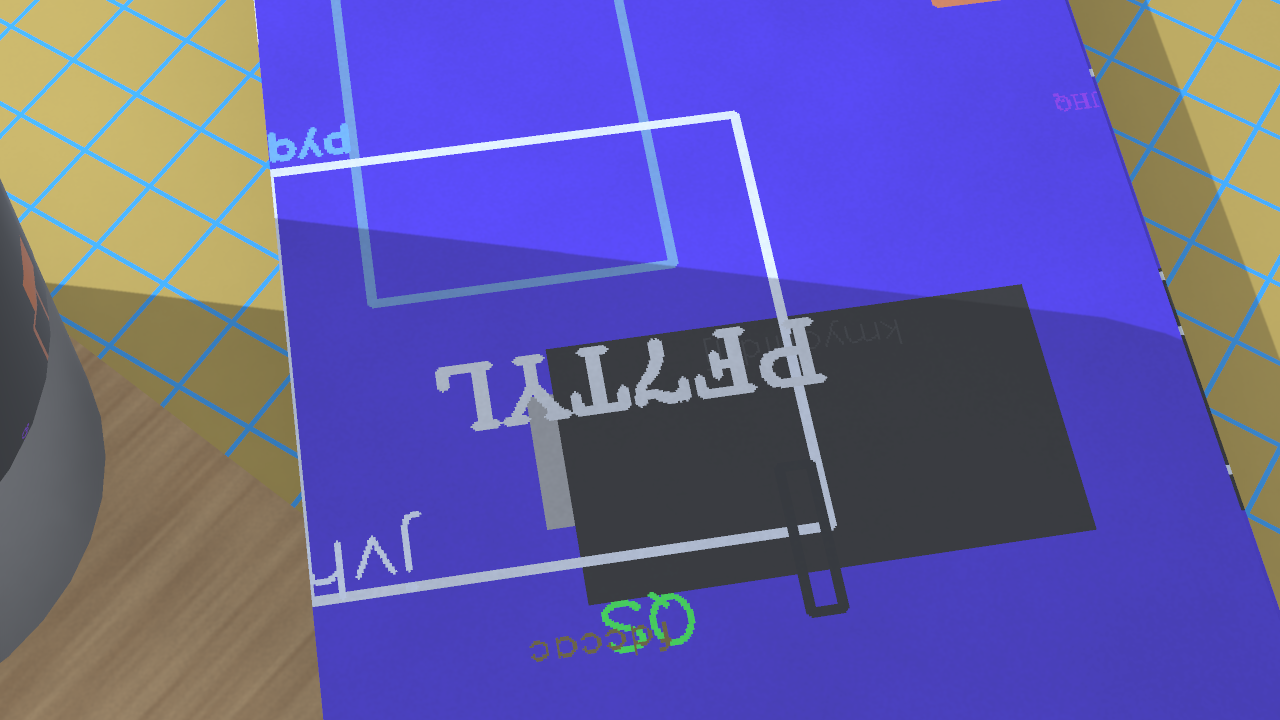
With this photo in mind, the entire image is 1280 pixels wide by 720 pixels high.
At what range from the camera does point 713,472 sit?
312mm

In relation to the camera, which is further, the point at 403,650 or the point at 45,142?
the point at 45,142

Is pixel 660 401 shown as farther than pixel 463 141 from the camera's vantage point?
No

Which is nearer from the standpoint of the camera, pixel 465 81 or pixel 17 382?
pixel 17 382

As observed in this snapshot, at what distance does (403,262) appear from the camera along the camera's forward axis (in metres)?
0.329

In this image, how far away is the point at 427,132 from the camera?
1.123 feet

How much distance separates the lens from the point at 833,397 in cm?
31.8

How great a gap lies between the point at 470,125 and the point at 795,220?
5.6cm

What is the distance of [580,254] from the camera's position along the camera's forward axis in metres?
0.331

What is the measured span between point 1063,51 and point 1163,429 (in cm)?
7.3

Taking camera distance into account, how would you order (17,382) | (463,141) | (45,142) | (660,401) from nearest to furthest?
(17,382) → (660,401) → (463,141) → (45,142)

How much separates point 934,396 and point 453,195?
0.084 m

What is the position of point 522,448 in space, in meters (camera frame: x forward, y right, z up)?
(0.313, -0.018, -0.013)

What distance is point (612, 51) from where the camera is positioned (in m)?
0.351

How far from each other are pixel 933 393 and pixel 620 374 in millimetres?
48

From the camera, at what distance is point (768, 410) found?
0.317 meters

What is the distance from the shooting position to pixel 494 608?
0.300 metres

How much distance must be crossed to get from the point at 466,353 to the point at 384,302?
0.016 meters

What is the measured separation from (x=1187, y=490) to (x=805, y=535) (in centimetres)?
5.9

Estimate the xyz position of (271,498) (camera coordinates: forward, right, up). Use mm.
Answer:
(341, -61, -23)

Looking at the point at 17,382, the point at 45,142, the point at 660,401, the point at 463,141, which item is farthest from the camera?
the point at 45,142

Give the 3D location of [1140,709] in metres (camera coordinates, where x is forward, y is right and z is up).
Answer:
(0.294, 0.071, -0.050)

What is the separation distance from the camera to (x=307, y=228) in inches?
13.09
